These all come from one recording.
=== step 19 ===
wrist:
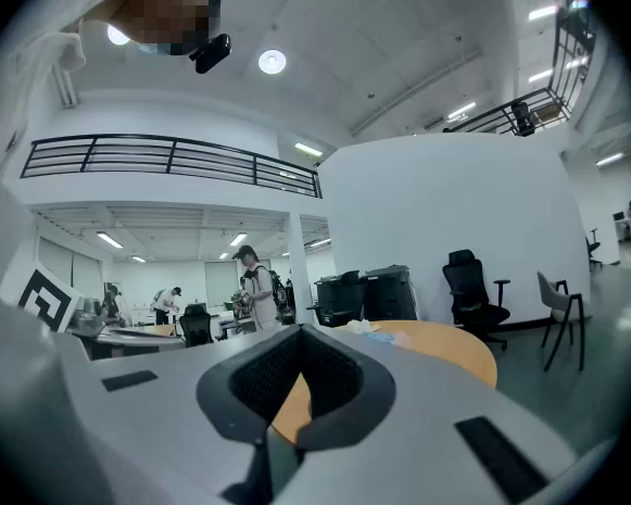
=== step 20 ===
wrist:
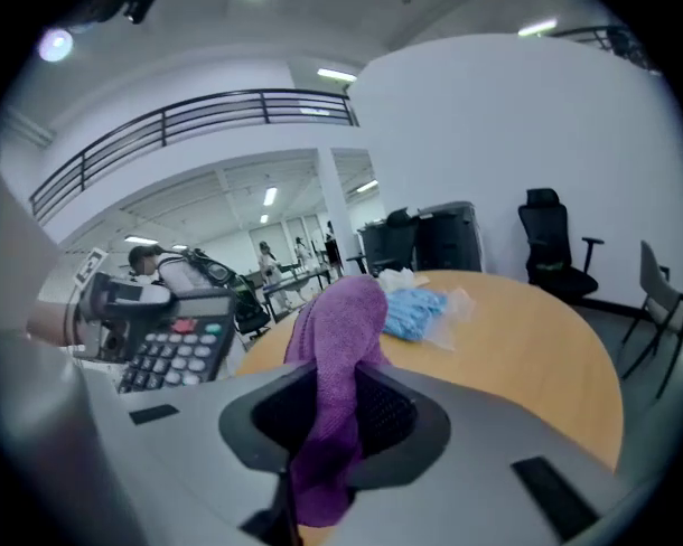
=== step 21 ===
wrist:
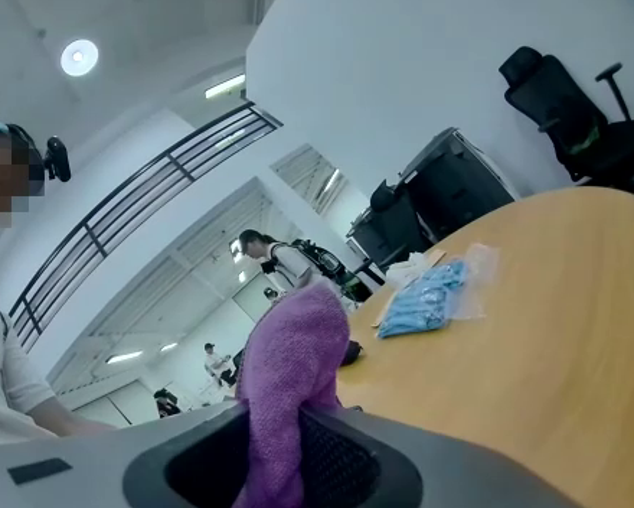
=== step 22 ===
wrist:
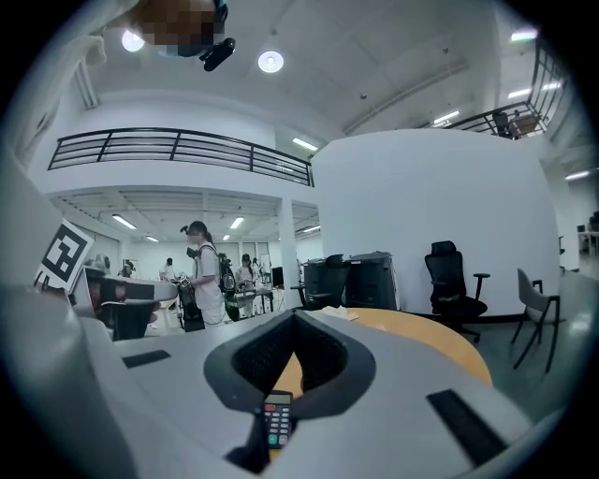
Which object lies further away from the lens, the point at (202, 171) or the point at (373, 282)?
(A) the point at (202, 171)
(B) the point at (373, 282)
A
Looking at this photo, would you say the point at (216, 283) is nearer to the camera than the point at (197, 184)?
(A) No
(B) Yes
B
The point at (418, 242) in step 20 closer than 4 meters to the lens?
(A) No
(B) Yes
B
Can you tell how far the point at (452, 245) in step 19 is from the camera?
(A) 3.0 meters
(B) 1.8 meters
B
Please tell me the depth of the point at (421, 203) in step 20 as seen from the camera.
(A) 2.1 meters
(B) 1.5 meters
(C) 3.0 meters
A
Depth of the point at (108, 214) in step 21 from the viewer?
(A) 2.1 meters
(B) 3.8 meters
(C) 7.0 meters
A
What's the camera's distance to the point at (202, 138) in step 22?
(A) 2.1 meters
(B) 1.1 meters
A
